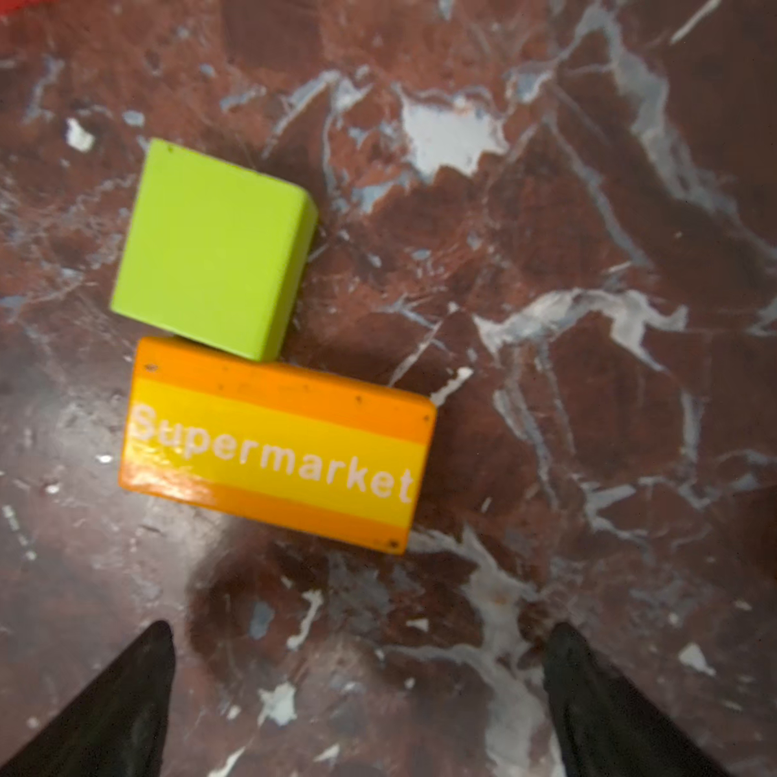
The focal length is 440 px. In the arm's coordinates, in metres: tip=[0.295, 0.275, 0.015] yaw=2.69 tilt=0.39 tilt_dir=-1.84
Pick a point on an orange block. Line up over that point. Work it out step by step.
Orange block: pixel (299, 449)
Going straight down, the gripper lands at: (352, 622)
Gap right in the image ≈ -0.008 m
Gap up in the image ≈ 0.040 m
Image right, in the arm's axes = (cos(yaw), sin(yaw)) = (cos(2.69), sin(2.69)) = (-0.900, 0.436)
Image up, in the arm's axes = (-sin(yaw), cos(yaw)) = (-0.436, -0.900)
Move = gap right · image right + gap up · image up = -0.008 · (-0.900, 0.436) + 0.040 · (-0.436, -0.900) = (-0.010, -0.039) m
New position = tip + move = (0.295, 0.275) + (-0.010, -0.039) = (0.285, 0.236) m
Distance to move = √((-0.010)² + (-0.039)²) = 0.040 m
Already lined up (within 0.02 m)? 0.040 ≥ 0.02, so no
